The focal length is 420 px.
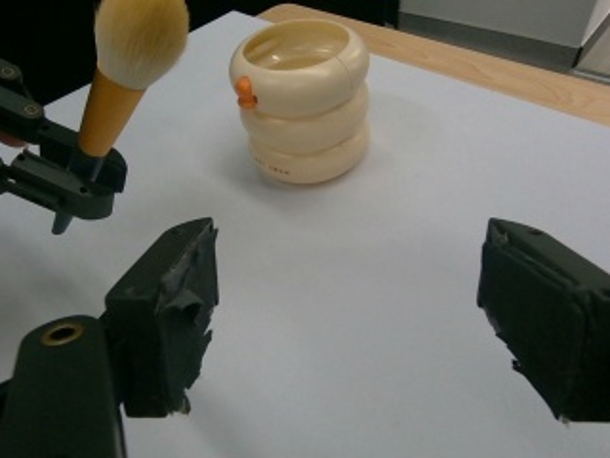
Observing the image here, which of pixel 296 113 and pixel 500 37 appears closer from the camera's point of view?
pixel 296 113

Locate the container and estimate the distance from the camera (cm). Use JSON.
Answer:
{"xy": [298, 100], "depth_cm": 27.3}

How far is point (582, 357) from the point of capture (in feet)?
0.22

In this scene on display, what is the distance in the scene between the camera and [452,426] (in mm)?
212

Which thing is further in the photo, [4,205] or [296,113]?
[4,205]

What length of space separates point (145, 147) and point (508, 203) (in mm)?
324

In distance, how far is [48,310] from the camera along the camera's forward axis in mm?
291

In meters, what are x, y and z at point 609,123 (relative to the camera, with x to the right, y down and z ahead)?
(0.281, -0.098, 0.377)

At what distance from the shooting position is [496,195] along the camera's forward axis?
308mm

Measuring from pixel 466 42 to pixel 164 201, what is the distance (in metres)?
1.64

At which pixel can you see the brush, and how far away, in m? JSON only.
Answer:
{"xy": [121, 73], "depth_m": 0.126}

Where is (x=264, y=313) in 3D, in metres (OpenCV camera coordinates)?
(-0.026, 0.055, 0.269)

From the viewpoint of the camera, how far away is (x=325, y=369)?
24.0 centimetres

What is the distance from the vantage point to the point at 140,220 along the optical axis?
13.32 inches

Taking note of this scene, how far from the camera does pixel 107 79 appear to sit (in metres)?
0.13

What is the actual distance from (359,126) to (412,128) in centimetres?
7.6

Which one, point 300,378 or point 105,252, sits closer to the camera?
point 300,378

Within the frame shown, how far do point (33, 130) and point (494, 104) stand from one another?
0.36m

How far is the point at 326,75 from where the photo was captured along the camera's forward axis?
26.9 cm
